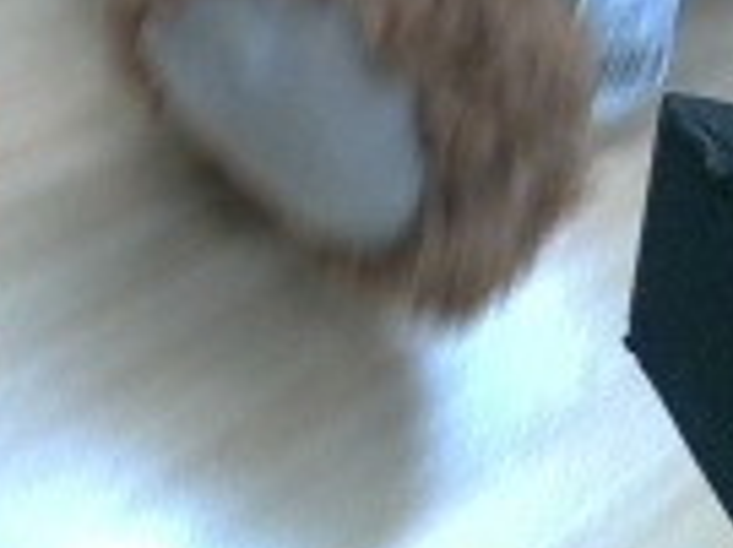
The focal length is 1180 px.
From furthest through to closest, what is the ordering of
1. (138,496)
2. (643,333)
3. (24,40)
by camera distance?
(24,40)
(138,496)
(643,333)

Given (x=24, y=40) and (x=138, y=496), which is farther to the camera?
(x=24, y=40)

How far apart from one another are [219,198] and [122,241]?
0.072 feet

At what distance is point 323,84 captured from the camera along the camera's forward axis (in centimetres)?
17.9

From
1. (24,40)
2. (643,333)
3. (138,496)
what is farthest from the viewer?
(24,40)

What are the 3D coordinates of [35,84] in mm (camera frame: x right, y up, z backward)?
(-68, 39, -232)

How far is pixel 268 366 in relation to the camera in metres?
0.205

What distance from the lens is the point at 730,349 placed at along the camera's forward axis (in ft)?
0.319

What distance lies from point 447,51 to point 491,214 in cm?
2.7

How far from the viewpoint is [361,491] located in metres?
0.195

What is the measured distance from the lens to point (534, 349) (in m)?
0.221

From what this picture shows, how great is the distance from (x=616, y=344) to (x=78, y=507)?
10.3 cm

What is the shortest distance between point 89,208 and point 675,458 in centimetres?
11.4

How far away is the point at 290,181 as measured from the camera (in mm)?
192

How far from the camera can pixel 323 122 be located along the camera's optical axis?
183mm

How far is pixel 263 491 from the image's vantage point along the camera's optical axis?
191mm

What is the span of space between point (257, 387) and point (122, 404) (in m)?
0.023

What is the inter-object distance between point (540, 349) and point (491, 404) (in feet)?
0.054

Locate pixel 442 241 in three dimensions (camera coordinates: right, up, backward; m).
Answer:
(0.011, 0.005, -0.189)

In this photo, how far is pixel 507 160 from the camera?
0.184 m

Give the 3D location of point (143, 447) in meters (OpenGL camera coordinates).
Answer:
(-0.036, -0.028, -0.190)
